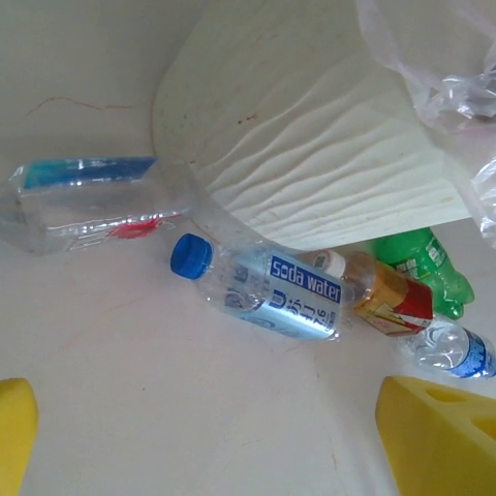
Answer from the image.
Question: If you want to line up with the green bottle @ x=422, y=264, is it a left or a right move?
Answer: Right

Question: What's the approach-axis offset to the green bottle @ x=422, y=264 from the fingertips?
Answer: 306 mm

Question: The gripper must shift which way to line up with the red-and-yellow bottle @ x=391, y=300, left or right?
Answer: Right

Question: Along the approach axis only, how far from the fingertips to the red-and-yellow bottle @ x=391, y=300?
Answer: 249 mm

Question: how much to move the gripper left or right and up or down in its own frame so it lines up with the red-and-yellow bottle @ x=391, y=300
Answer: 175 mm right, 135 mm down

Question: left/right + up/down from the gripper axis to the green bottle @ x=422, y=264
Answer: 230 mm right, 127 mm down

